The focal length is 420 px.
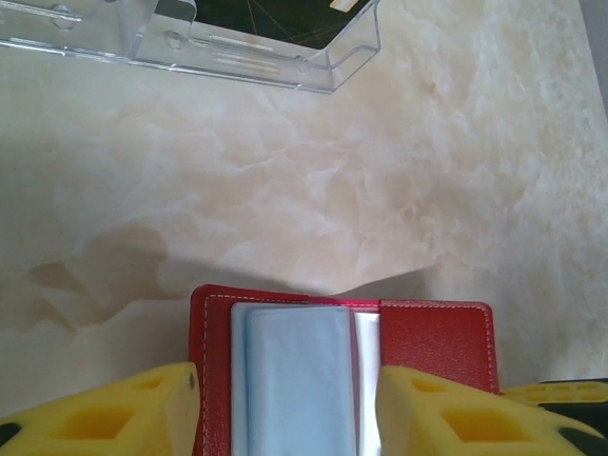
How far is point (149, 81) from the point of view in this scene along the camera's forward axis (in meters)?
0.142

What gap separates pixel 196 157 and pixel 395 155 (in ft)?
0.388

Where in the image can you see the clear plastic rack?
(218, 56)

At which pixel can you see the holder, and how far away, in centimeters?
(434, 340), 17.9 centimeters

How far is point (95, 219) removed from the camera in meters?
0.123

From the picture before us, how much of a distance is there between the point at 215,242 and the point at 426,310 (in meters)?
0.095

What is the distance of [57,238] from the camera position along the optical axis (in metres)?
0.115

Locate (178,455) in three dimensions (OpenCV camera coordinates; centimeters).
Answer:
(-2.4, 4.4, 7.9)

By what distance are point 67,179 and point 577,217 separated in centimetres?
42.1

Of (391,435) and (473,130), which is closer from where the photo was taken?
(391,435)

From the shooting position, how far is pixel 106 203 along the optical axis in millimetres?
126

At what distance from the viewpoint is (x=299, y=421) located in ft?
0.417

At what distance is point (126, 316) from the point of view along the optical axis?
124 millimetres

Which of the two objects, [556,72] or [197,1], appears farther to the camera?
[556,72]

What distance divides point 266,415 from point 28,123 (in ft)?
0.360

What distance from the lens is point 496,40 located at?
0.341 metres

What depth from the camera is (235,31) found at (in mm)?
168

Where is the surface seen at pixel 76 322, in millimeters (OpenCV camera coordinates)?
(-65, 27, 115)

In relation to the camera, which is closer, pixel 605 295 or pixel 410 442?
pixel 410 442
